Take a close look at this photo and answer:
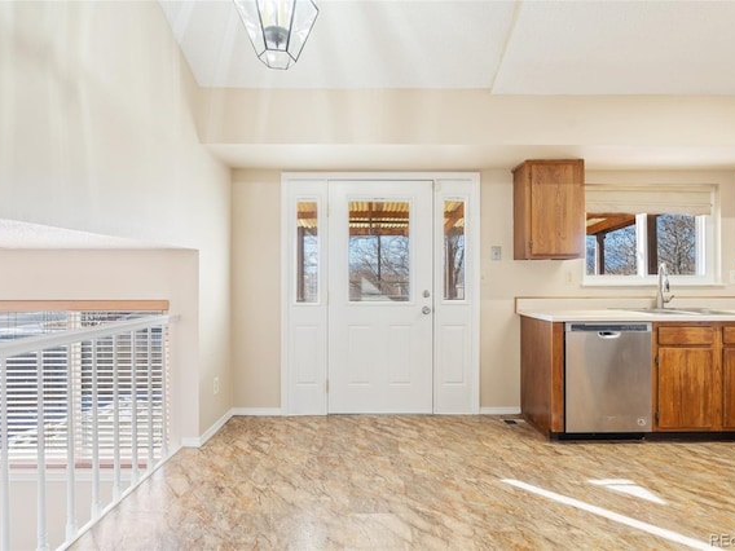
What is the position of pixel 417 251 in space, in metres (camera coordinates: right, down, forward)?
(0.42, -0.20, 3.97)

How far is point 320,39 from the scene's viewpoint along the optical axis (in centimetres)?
296

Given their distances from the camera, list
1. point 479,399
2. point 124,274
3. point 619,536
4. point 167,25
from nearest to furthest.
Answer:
point 619,536
point 167,25
point 124,274
point 479,399

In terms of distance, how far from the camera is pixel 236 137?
10.7 feet

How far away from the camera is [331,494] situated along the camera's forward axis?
2.51 meters

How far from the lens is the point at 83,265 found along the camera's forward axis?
133 inches

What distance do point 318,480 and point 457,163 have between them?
2.47 meters

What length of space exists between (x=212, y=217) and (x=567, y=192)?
2.65 m

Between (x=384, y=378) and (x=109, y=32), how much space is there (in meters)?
2.99

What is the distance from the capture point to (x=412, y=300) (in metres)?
3.98

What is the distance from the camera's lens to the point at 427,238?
13.0 feet

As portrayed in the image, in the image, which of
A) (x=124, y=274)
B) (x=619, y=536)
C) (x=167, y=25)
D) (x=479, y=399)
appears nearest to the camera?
(x=619, y=536)

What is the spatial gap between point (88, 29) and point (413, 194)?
8.21 ft

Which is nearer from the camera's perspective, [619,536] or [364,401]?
[619,536]

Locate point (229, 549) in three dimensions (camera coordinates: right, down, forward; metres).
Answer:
(-0.59, 1.17, 2.03)

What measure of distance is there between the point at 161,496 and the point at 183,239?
146 cm

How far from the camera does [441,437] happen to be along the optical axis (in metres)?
3.37

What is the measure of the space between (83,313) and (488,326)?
312 centimetres

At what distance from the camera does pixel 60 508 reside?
11.1 ft

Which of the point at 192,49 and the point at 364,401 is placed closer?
the point at 192,49

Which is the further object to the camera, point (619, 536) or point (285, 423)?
point (285, 423)

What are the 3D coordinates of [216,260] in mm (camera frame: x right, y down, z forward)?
(-1142, -113, 3614)

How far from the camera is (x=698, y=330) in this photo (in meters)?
3.25
